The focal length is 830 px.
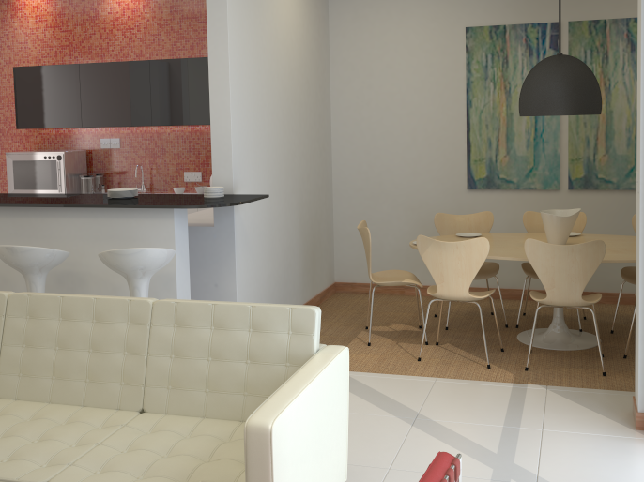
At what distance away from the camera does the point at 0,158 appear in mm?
9257

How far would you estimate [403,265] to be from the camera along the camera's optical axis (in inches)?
319

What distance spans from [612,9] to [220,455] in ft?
18.6

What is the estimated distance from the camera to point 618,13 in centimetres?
719

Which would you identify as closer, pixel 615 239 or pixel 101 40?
pixel 615 239

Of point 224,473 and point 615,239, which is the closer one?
point 224,473

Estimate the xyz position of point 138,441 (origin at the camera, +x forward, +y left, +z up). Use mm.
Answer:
(3423, 746, -811)

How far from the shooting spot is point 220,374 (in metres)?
3.65

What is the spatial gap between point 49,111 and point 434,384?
5287 millimetres

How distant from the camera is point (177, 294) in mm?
5351

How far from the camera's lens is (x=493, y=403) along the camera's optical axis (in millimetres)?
5061

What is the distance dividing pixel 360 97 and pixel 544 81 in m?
2.36

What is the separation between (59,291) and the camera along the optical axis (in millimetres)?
5597

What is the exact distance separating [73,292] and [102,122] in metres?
3.30

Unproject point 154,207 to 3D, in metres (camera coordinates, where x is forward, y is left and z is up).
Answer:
(5.18, 1.05, 0.21)

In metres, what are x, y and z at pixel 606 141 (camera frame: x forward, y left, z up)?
(7.36, -2.52, 0.89)

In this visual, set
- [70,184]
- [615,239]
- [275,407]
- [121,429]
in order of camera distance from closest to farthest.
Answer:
1. [275,407]
2. [121,429]
3. [615,239]
4. [70,184]

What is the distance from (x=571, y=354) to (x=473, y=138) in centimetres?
245

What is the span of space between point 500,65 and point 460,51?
1.30 feet

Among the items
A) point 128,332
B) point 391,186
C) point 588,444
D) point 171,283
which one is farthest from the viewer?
point 391,186

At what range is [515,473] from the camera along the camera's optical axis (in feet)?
13.5

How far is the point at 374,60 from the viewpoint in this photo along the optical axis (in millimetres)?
7867

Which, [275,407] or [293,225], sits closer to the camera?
[275,407]
